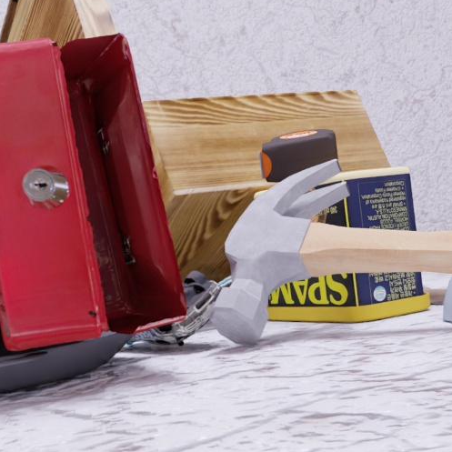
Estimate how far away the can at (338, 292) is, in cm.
64.6
